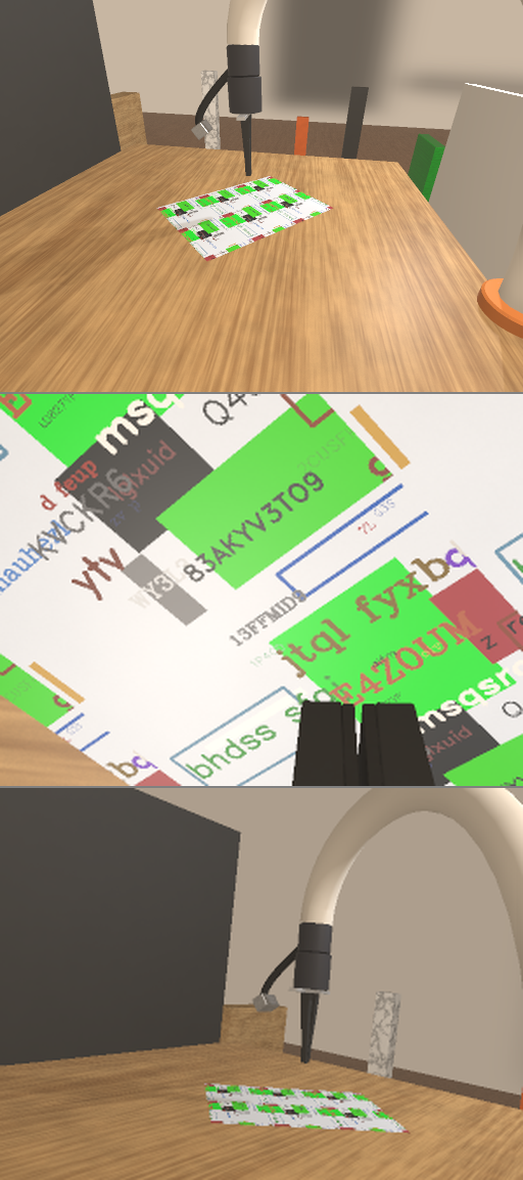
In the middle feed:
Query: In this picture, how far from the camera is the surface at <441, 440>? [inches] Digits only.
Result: 6.3
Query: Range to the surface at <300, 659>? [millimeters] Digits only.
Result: 194
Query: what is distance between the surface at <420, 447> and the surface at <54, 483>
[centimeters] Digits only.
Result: 7.2
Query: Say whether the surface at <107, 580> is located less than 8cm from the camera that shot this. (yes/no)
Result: No
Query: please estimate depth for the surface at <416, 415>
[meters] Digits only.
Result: 0.157
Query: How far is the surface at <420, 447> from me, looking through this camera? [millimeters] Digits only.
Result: 160
